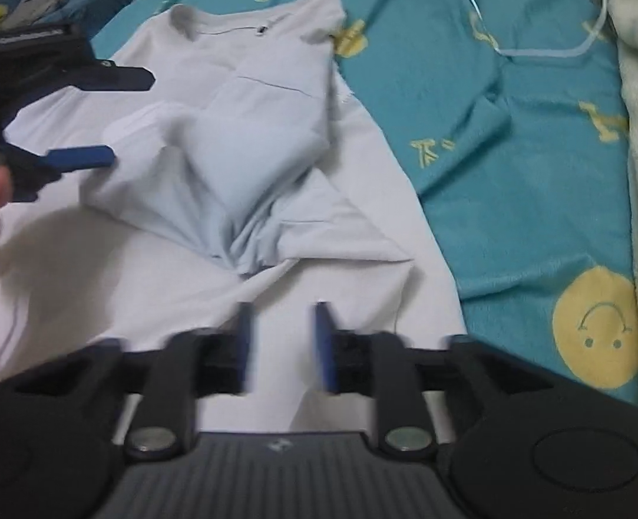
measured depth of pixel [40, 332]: 0.26 metres
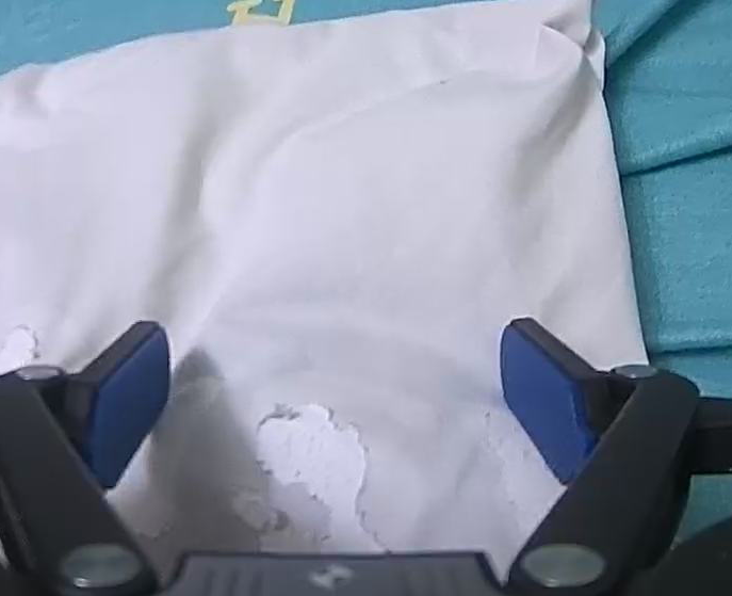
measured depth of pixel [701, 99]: 0.24 metres
